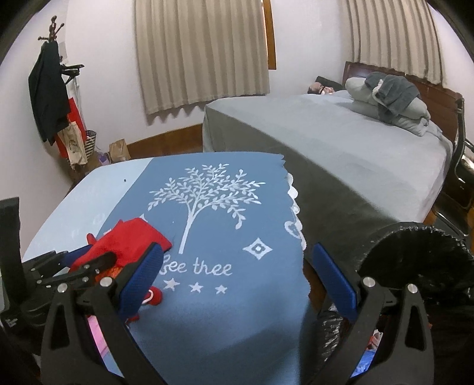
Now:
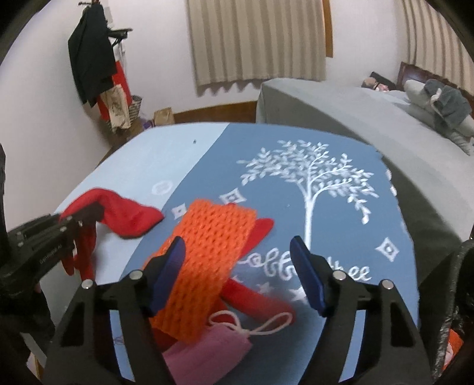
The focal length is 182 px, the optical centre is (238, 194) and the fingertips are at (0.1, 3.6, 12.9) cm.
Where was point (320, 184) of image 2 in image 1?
[205, 201]
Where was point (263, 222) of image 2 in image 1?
[152, 236]
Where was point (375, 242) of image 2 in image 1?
[245, 243]
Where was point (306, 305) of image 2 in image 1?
[173, 292]
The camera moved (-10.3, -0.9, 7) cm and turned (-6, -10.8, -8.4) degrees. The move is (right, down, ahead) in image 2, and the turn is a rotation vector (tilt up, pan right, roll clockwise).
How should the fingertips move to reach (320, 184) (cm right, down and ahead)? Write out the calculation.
In image 1: (205, 201)
Lens distortion: too large to triangulate
Estimated depth ≈ 22.0 cm
Right of the camera ≈ 10.7 cm
Down from the camera ≈ -1.2 cm
Offset = (right, down, depth) − fingertips = (10.7, -1.2, 22.0) − (0.1, 3.6, 12.9) = (10.6, -4.8, 9.1) cm
If I closed now, would that point be between the fingertips? no
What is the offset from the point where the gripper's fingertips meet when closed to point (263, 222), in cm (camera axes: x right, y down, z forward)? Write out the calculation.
In image 1: (152, 236)
Lens distortion: too large to triangulate
Estimated depth ≈ 17.3 cm
Right of the camera = (x − centre x) × depth ÷ focal length = (263 − 238) × 17.3 ÷ 182 = 2.4 cm
Down from the camera = (y − centre y) × depth ÷ focal length = (222 − 194) × 17.3 ÷ 182 = 2.7 cm
Offset = (right, down, depth) − fingertips = (2.4, 2.7, 17.3) − (0.1, 3.6, 12.9) = (2.3, -0.9, 4.4) cm
If I closed now, would that point be between the fingertips? no
